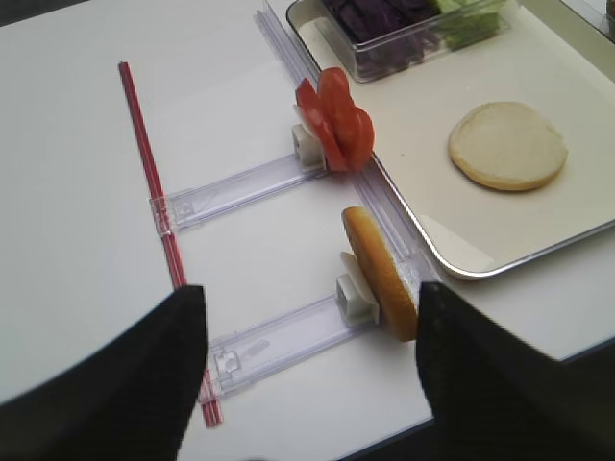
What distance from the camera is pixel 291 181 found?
0.415 metres

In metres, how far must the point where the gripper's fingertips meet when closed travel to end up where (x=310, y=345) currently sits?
0.225

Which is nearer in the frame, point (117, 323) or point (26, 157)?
point (117, 323)

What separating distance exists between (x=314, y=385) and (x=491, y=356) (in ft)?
0.849

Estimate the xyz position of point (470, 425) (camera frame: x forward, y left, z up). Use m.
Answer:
(0.087, -0.030, -0.040)

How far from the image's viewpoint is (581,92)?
434 millimetres

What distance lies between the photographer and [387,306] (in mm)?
270

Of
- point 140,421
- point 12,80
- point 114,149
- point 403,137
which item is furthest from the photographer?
point 12,80

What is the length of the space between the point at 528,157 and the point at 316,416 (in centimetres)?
25.8

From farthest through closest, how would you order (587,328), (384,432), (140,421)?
(587,328) > (384,432) > (140,421)

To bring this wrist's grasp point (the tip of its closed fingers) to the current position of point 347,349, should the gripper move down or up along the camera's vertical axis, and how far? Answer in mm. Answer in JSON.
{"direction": "down", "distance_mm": 71}

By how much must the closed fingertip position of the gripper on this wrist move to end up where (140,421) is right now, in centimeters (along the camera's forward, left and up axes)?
(-4.3, 2.9, -0.7)

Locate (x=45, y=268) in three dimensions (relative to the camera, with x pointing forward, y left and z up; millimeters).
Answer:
(392, 217, -50)

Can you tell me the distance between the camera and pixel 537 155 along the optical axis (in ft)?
1.258

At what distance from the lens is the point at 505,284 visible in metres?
0.345

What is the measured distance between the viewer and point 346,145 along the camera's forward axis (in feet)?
1.258

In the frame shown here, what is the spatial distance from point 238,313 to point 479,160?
22.9 cm

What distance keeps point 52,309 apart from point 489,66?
445 mm

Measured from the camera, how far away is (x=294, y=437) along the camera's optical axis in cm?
30.4

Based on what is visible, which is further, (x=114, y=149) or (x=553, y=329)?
(x=114, y=149)

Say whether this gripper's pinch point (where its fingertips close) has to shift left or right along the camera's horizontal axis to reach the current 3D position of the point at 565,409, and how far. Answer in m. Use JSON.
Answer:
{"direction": "right", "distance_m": 0.033}

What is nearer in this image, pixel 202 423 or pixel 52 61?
pixel 202 423

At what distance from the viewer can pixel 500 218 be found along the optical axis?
37.3 centimetres

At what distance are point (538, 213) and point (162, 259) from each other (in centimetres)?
30.2

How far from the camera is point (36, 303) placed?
1.230 ft

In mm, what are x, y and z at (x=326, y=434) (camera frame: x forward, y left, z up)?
(303, -11, -145)
